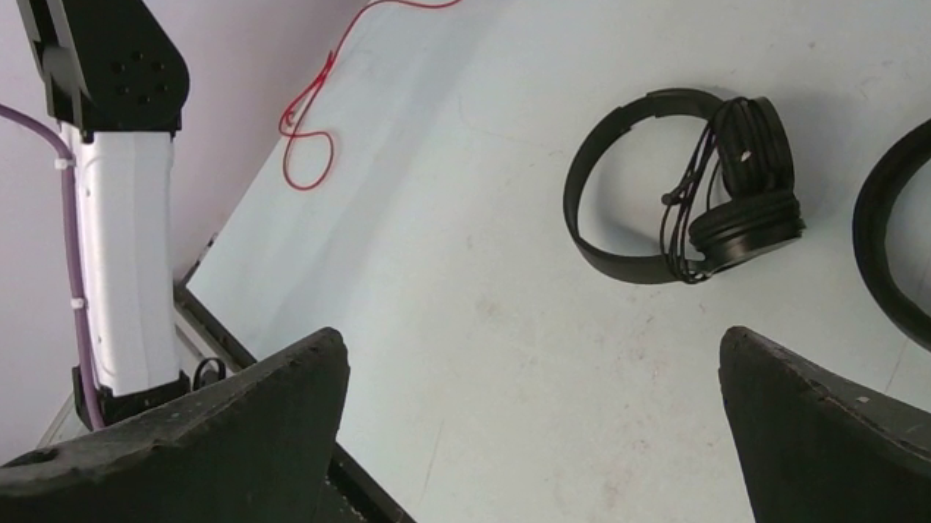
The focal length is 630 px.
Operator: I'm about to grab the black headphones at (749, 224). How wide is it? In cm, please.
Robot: about 16.4 centimeters
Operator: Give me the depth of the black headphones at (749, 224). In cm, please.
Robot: about 37.4 centimeters
